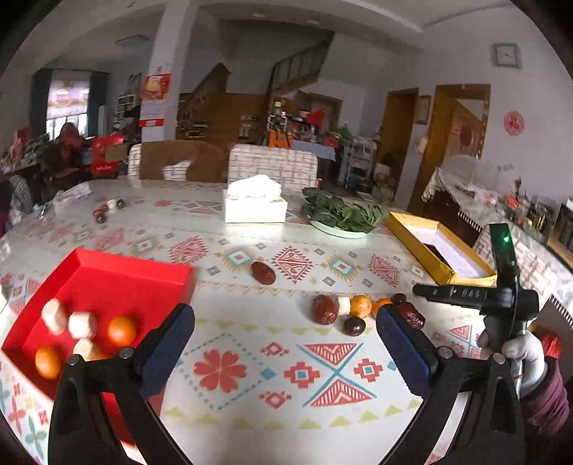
Distance (the red tray near column 107, row 283, the tissue box near column 255, row 204)	328 millimetres
sensor-to-surface at column 149, row 249 distance	340 millimetres
true distance the surface at column 379, row 152 to the single date near column 263, row 273	4009 millimetres
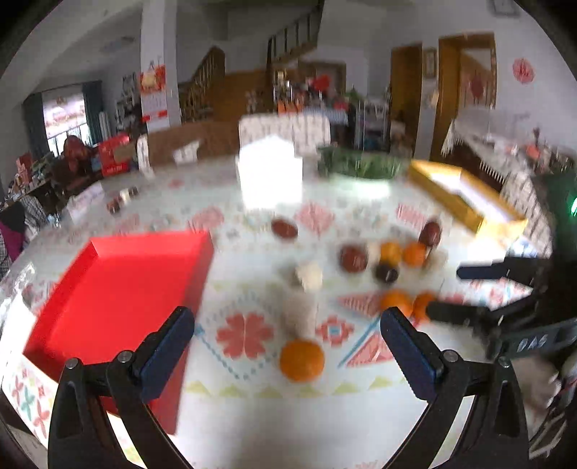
Distance (the red tray near column 118, row 289, the surface at column 406, row 167)	796 millimetres
sensor-to-red tray near column 118, row 289 distance	227 millimetres
true distance the surface at column 191, row 86 to the lone orange near column 302, row 360	4018 millimetres
